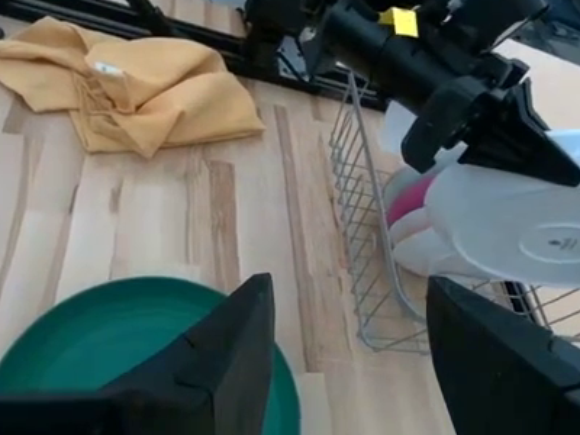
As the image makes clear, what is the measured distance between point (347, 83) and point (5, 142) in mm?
543

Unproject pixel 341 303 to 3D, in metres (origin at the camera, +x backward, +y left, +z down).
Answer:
(-0.569, -0.063, 0.105)

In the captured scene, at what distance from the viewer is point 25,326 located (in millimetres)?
428

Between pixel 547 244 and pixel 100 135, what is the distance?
498mm

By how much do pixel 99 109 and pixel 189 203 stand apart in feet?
0.528

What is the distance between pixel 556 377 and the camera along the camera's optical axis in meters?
0.060

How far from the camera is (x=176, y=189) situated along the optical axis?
0.583m

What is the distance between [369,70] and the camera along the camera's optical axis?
1.121ft

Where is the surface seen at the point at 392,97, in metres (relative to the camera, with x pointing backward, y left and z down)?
(-0.345, -0.076, -0.089)

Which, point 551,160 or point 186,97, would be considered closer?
point 551,160

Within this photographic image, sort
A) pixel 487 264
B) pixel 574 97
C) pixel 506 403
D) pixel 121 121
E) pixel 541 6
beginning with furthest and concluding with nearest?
pixel 574 97 > pixel 121 121 > pixel 487 264 > pixel 541 6 > pixel 506 403

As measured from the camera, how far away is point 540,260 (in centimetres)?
39.2

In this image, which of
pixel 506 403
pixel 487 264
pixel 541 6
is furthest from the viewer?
pixel 487 264

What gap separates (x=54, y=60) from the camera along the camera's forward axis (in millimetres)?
611

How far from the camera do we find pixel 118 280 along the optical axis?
486mm

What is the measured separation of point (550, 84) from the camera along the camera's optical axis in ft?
4.176

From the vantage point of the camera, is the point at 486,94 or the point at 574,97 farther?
the point at 574,97

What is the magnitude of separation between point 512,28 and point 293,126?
46.4cm

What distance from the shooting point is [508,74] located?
0.345 metres

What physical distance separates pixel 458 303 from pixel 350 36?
0.954 feet

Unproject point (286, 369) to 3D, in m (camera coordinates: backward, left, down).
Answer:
(-0.462, 0.003, 0.149)

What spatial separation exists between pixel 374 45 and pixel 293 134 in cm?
40.2

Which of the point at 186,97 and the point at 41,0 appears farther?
the point at 41,0
